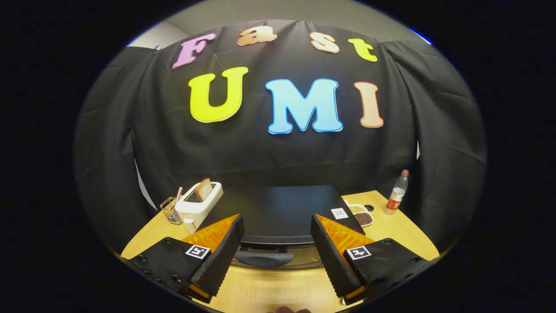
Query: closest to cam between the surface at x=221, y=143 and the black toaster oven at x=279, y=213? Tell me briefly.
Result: The black toaster oven at x=279, y=213 is nearer.
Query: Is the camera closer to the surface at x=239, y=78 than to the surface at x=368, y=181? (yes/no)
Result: yes
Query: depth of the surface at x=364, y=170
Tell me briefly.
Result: Maybe 26.9 in.
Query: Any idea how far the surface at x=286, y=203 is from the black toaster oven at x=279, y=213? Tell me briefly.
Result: It's about 1.8 in.
